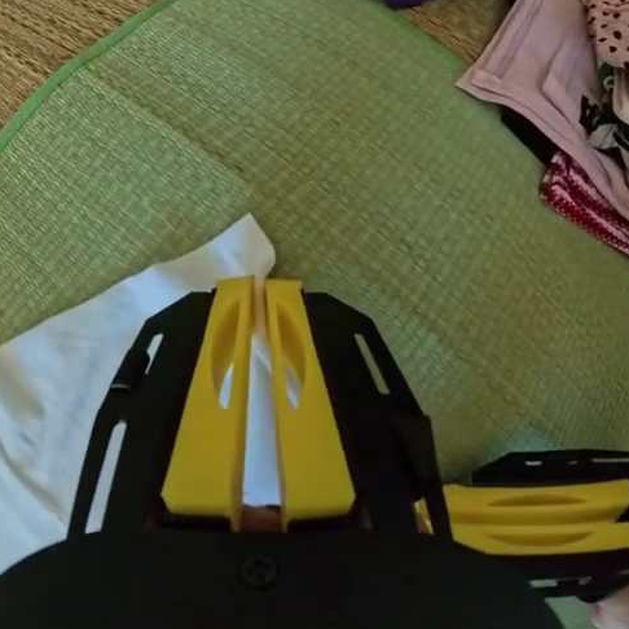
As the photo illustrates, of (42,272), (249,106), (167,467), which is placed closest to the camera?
(167,467)

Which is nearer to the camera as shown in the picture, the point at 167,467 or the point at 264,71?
the point at 167,467

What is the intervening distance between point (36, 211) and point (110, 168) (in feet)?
0.185

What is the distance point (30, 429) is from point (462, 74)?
0.403 meters

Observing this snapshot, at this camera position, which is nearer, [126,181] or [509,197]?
[126,181]

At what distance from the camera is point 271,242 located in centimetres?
20.8

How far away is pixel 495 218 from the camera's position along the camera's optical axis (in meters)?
0.239

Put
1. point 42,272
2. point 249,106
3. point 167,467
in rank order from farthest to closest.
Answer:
point 249,106
point 42,272
point 167,467

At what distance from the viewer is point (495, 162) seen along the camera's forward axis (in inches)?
9.72

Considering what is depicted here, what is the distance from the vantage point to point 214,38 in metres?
0.219

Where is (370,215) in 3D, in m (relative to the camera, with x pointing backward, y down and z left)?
(-0.222, -0.061, -0.036)

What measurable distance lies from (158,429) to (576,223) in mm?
321

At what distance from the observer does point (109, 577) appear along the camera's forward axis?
0.140ft

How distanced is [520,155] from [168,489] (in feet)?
1.031

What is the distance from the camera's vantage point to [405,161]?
23.2 centimetres

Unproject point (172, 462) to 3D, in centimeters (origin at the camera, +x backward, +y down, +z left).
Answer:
(-6.6, 3.0, 2.7)

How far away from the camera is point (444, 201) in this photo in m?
0.233

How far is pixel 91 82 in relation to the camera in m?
0.197

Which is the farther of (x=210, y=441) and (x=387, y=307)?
(x=387, y=307)

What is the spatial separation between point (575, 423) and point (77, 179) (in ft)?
1.268

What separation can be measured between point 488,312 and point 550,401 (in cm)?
8.4

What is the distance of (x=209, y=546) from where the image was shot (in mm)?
50

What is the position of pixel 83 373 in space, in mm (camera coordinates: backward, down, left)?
(-176, 34, 127)
